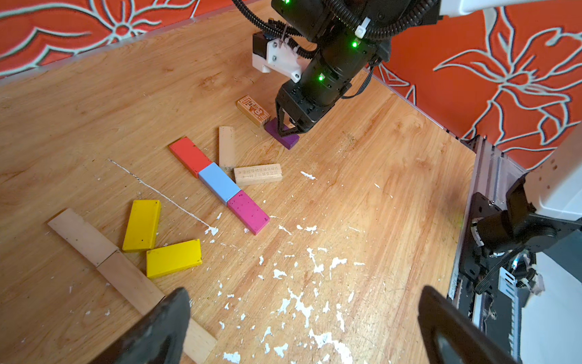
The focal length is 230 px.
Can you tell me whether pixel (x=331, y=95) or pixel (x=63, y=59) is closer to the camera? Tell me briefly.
pixel (x=331, y=95)
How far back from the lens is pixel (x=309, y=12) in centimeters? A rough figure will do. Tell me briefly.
24cm, roughly.
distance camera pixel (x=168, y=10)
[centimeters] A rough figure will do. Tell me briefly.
The camera is 49cm from pixel (x=168, y=10).
